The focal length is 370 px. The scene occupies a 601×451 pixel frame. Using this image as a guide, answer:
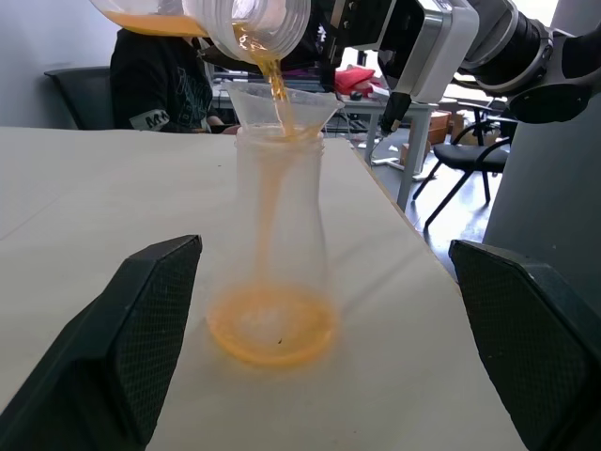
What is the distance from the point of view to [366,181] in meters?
0.51

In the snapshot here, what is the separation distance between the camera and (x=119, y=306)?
0.206 feet

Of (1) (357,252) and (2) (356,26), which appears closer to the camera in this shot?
(2) (356,26)

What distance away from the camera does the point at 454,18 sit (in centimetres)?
19.5

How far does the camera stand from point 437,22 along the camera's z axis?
19.5cm

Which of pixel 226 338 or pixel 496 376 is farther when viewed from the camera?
pixel 226 338

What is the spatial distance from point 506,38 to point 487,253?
26.8 centimetres

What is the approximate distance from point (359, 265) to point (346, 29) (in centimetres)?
18.6

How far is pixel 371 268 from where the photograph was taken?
0.31 m

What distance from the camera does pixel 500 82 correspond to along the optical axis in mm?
314

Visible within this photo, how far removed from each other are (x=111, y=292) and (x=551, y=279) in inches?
3.23

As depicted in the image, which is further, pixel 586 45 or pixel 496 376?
pixel 586 45

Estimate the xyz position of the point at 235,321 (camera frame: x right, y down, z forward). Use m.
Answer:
(-0.042, 0.061, 0.236)

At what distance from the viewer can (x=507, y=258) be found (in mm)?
77

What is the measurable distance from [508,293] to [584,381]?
0.02 meters

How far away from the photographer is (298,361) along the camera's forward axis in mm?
214

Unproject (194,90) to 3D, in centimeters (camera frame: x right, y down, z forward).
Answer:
(-30.2, -39.0, 105.8)
